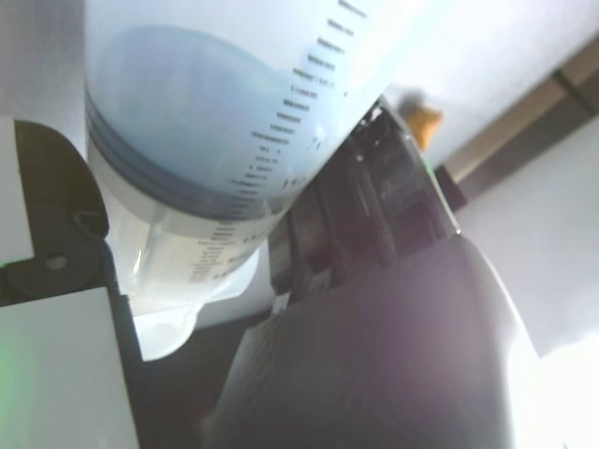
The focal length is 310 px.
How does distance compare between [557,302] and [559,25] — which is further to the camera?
[557,302]

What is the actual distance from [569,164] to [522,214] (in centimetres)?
8.8

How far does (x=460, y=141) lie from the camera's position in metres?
0.356

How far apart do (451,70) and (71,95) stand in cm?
25.2

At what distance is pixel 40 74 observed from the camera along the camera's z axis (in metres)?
0.135

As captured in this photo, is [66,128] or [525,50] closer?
[66,128]

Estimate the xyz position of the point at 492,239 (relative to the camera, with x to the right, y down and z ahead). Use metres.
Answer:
(0.278, 0.002, 0.498)

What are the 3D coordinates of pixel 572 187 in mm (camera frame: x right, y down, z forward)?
(336, -69, 406)

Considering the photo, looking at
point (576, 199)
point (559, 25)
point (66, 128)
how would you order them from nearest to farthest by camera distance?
1. point (66, 128)
2. point (559, 25)
3. point (576, 199)

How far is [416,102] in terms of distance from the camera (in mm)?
259

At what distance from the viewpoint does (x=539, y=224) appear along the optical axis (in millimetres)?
443

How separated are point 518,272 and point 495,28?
374mm

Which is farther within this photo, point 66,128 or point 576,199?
point 576,199

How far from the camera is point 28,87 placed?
0.137 meters

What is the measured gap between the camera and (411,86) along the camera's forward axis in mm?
239

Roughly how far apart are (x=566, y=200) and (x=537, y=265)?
0.330ft

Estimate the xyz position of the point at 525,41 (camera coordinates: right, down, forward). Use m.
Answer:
(0.166, -0.160, 0.245)

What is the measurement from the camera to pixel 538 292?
461mm

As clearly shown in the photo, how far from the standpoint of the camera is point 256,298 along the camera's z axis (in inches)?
24.16

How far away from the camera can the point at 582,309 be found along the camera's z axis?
1.389 ft

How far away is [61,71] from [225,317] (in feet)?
1.888

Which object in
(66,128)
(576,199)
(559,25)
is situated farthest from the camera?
(576,199)
